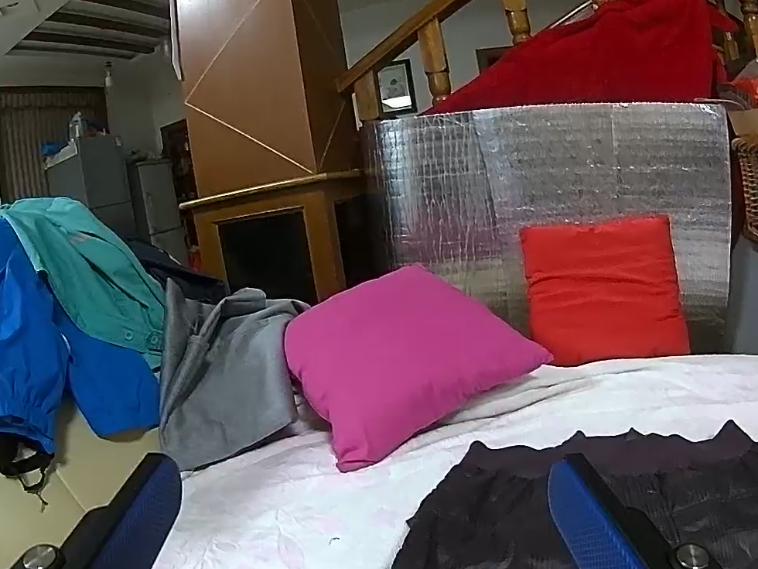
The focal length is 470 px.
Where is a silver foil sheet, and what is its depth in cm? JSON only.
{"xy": [458, 183], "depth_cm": 123.5}
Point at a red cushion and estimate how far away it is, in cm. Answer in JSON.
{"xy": [603, 285], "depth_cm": 103.8}
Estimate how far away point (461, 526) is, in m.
0.484
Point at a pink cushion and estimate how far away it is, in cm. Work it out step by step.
Location: (397, 351)
Edge pixels: (310, 404), (482, 304)
Span in pixels = sqrt((482 - 310)^2 + (404 - 304)^2) = 199 px
Actual span: about 37.3 cm
Distance = focal length * actual span / span in pixels = 470 * 37.3 / 199 = 88.1 cm
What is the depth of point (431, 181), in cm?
125.6
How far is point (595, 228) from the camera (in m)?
1.107
